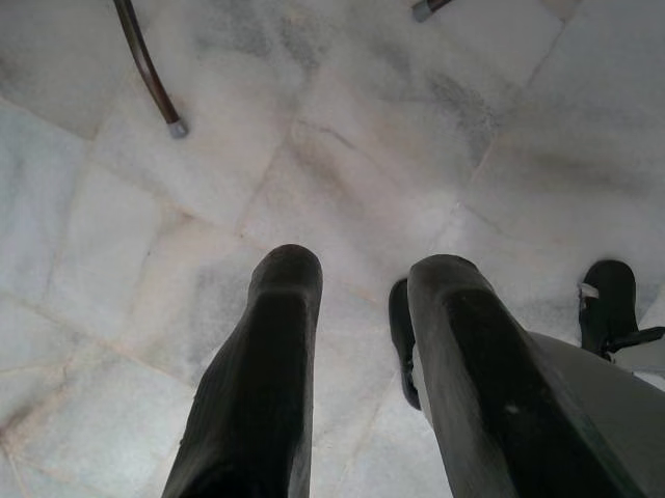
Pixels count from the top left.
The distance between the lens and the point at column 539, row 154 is 60 centimetres.
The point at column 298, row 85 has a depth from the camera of 62 centimetres.
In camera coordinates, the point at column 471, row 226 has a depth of 61 centimetres.
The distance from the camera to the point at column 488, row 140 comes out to 61 centimetres.
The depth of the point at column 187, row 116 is 63 centimetres.
